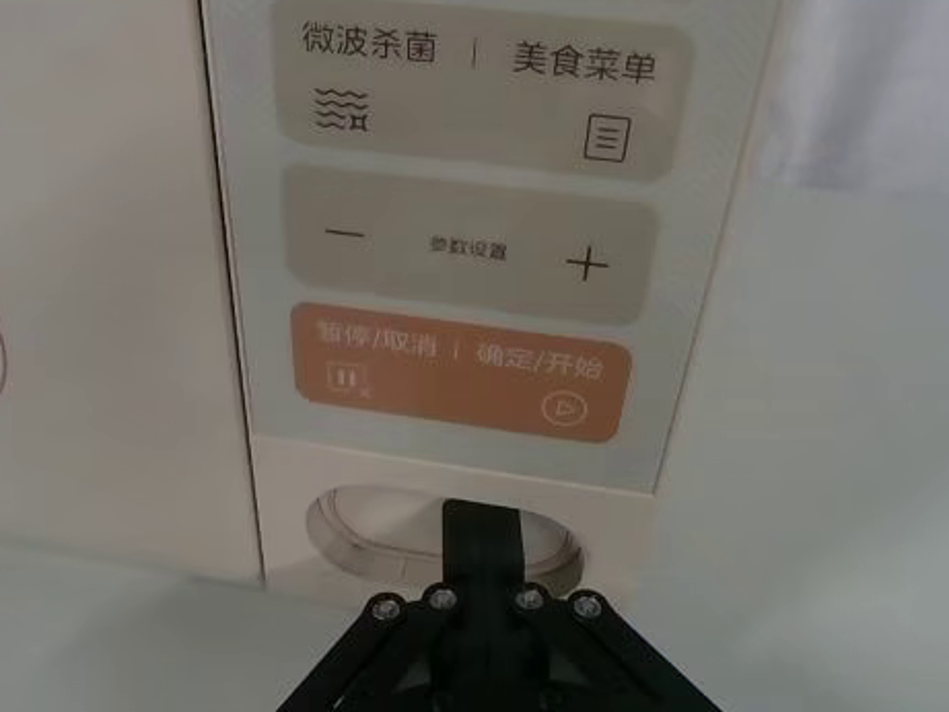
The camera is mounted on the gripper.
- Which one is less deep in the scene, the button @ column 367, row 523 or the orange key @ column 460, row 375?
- The orange key
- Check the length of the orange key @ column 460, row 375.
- 0.059 m
